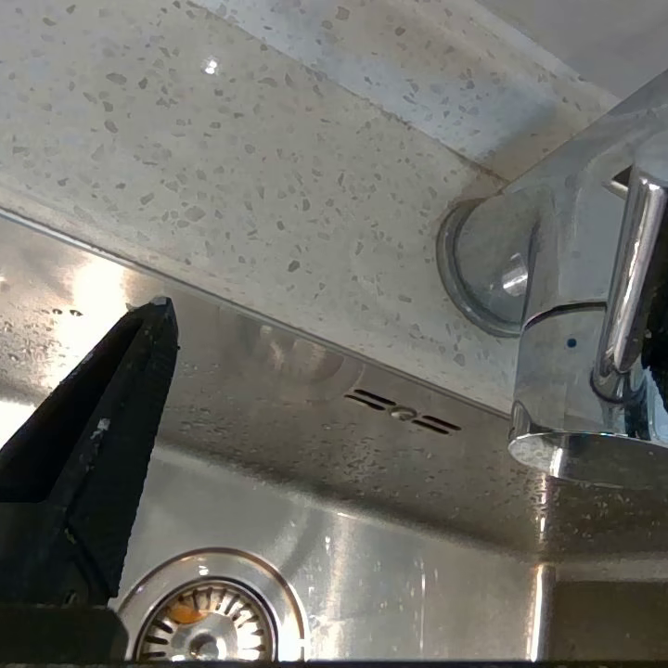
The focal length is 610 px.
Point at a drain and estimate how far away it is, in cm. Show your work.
Position in the image: (210, 610)
Edges: (120, 604), (298, 604)
Size in the image = 298 − 120 = 178 px
Actual size ≈ 10.8 cm
Depth = focal length × actual size / size in the image = 610 × 10.8 / 178 = 37.0 cm
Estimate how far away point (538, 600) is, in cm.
44.7
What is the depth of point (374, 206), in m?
0.21
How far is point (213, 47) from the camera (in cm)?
19.9
